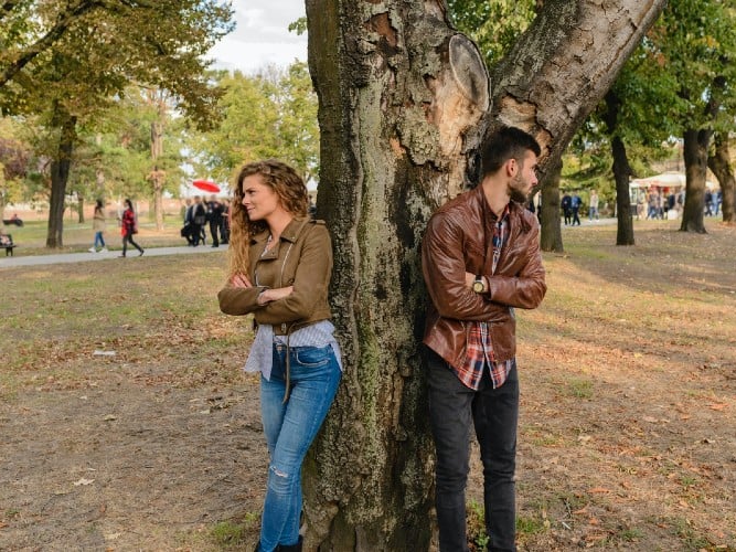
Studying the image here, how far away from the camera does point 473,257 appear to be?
3267mm

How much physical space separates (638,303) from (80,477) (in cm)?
995

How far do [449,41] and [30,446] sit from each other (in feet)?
13.8

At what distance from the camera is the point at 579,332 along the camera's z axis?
10168 mm

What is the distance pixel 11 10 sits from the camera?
1932 centimetres

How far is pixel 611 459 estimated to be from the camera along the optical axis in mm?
5156

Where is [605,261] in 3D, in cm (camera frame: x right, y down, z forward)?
(568, -36, 1851)

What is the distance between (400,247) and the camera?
3.49 metres

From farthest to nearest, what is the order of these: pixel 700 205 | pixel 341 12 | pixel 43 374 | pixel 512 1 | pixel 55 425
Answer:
1. pixel 700 205
2. pixel 512 1
3. pixel 43 374
4. pixel 55 425
5. pixel 341 12

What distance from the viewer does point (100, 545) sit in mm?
4033

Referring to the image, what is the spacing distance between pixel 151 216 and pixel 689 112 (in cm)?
5446

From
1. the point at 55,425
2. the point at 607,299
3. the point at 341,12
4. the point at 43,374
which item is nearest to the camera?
the point at 341,12

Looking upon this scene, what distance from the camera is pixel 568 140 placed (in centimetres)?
383

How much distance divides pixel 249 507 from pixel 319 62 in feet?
8.27

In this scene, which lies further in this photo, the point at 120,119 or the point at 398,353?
the point at 120,119

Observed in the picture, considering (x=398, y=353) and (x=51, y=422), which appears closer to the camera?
(x=398, y=353)

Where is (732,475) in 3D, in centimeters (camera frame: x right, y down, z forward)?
(229, 125, 484)

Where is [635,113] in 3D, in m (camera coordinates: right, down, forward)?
(6.60, -4.02, 19.11)

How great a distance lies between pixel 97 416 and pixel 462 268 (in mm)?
4307

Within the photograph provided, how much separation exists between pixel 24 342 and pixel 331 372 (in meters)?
7.62

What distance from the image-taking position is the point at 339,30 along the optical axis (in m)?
3.46

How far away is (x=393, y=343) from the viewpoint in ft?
11.5
